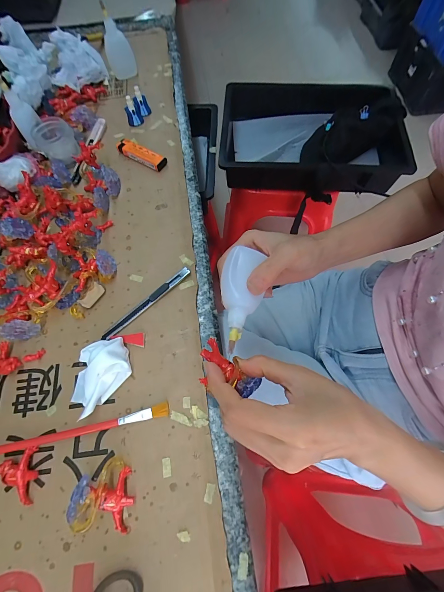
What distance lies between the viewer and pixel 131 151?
406 millimetres

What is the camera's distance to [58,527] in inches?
9.78

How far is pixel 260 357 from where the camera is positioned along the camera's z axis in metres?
0.229

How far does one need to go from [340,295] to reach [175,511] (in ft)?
1.154

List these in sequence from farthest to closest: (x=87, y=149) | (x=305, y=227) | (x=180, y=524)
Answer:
(x=305, y=227)
(x=87, y=149)
(x=180, y=524)

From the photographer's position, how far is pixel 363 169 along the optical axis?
0.634m

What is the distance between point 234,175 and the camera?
66.4cm

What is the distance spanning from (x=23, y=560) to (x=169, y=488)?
0.137 m

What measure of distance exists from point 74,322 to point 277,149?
0.691 m

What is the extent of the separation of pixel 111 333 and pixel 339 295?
0.336 m

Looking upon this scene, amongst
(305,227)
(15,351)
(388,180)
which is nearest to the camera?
(15,351)

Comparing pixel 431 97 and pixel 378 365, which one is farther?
pixel 431 97

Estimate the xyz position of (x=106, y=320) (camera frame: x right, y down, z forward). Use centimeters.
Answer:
(-13.6, 2.9, 32.2)

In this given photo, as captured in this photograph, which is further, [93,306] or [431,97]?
[431,97]

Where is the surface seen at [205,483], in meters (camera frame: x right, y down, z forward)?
(-0.016, 0.177, 0.256)

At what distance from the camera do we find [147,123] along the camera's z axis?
17.73 inches

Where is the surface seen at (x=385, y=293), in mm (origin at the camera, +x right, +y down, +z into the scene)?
(215, -3, 358)

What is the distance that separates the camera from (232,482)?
0.860 ft

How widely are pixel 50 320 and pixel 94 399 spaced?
4.70 inches

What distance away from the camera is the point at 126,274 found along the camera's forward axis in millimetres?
344

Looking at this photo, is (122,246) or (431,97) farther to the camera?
(431,97)

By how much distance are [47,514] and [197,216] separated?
0.366 metres

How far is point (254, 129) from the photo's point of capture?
2.543ft
